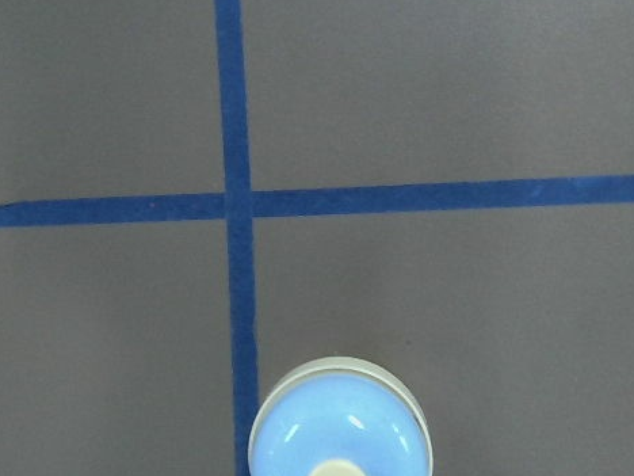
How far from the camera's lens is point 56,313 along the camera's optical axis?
241mm

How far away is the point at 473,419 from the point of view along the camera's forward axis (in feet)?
0.748

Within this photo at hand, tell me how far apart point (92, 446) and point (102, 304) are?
0.177 ft

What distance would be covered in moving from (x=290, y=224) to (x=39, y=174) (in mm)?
99

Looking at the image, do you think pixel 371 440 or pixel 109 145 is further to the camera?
pixel 109 145

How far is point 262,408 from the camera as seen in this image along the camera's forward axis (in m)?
0.220

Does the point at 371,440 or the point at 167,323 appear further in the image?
the point at 167,323

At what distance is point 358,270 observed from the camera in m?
0.231

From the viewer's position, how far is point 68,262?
24.1 cm

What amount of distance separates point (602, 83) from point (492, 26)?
4.4 cm

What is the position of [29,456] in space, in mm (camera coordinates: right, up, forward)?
(-110, -84, 242)

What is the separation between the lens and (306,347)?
233mm

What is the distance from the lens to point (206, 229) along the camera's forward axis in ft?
0.774

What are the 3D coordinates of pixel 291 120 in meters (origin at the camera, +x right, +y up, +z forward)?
(-0.009, 0.044, 0.232)

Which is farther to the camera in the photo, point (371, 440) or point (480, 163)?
point (480, 163)

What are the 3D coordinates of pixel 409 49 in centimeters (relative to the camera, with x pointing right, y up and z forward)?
(3.4, 6.9, 22.8)

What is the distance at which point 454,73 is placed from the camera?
22.7cm

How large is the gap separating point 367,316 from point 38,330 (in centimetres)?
12.6

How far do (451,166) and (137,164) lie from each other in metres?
0.118

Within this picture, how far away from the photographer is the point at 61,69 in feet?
0.786

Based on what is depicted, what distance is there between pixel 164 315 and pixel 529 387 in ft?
0.446
